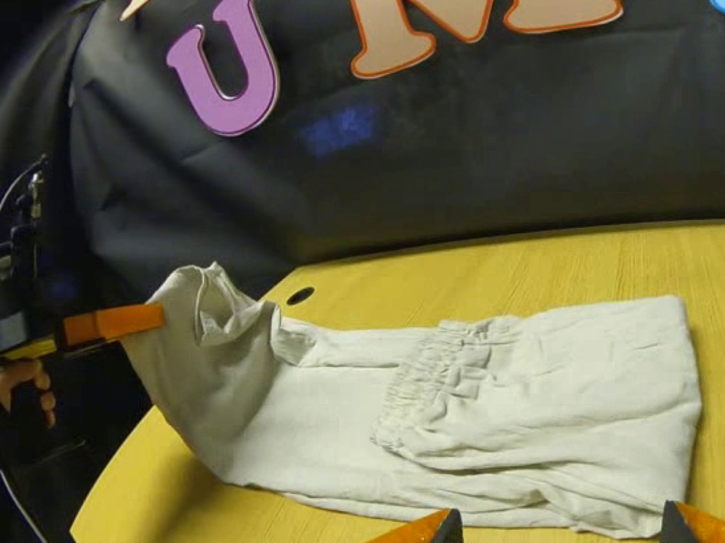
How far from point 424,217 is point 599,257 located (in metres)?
0.297

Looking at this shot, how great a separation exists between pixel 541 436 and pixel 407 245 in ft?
1.820

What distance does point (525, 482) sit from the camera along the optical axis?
212 millimetres

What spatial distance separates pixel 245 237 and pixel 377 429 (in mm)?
665

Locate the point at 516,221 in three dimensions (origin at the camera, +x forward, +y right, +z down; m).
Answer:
(0.623, 0.229, -0.090)

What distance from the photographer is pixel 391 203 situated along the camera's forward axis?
69.9 centimetres

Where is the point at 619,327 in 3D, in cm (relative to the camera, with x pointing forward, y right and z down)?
(29.6, 20.5, 4.9)

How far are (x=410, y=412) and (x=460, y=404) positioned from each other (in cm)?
4.1

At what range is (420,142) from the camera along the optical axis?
61.0 cm

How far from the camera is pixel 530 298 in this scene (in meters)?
0.465

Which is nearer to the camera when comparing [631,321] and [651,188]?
[631,321]

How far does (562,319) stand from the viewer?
0.345m

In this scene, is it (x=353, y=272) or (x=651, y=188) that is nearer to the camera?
(x=651, y=188)

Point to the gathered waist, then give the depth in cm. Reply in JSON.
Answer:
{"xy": [426, 391], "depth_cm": 32.9}

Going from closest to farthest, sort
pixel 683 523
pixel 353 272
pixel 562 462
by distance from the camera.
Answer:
pixel 683 523
pixel 562 462
pixel 353 272

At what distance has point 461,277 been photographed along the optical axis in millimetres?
589

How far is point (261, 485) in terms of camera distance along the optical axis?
361 millimetres

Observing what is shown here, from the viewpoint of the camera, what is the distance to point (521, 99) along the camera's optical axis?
0.509 m
